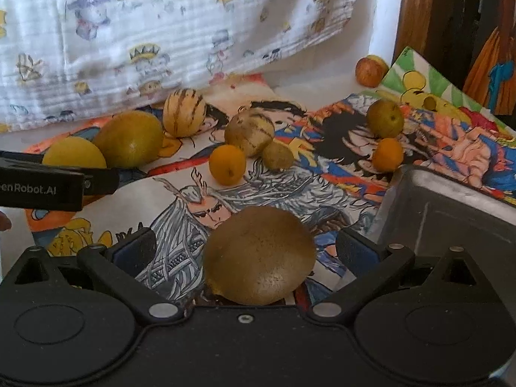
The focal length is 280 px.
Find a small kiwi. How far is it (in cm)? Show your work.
Position in the image: (277, 154)
Edges: (266, 146), (288, 168)
Apparent size = √((288 - 266)² + (168 - 146)²) = 31 px
Physical size ≈ 2.8 cm
Distance = focal length × physical size / apparent size = 280 × 2.8 / 31 = 25.3 cm
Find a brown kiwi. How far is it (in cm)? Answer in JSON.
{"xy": [260, 255], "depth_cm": 13.6}
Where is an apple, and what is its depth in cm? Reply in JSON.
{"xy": [372, 70], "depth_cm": 50.4}
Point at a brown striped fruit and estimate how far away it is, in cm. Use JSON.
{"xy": [249, 133], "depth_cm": 25.9}
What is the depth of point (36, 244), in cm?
16.5
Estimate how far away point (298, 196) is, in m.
0.23
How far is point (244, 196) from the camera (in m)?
0.23
